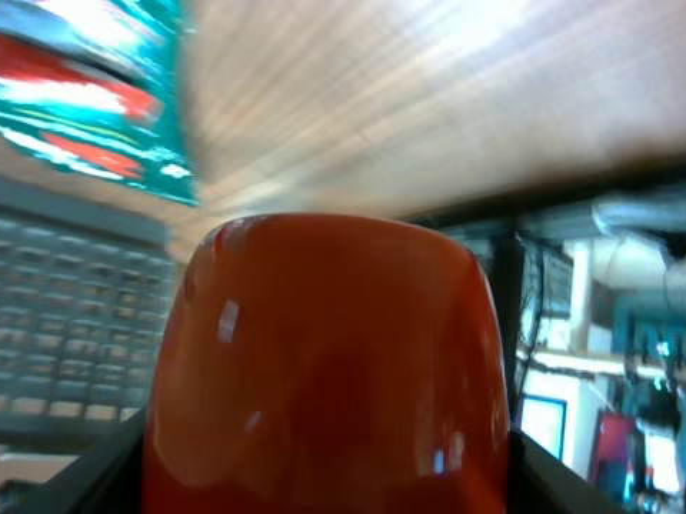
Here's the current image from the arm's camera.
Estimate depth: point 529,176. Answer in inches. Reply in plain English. Point 529,176 appears at a camera distance of 10.5 in.
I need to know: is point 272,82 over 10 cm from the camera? Yes.
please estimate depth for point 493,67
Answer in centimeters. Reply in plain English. In camera coordinates, point 493,67 has a depth of 17.5 cm.
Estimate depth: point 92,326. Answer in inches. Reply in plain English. Point 92,326 is at a depth of 20.0 in.
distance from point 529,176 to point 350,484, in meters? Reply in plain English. The distance of point 529,176 from point 350,484 is about 0.241 m.
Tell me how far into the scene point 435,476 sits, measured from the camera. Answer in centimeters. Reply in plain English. From the lens, point 435,476 is about 6.6 cm away.
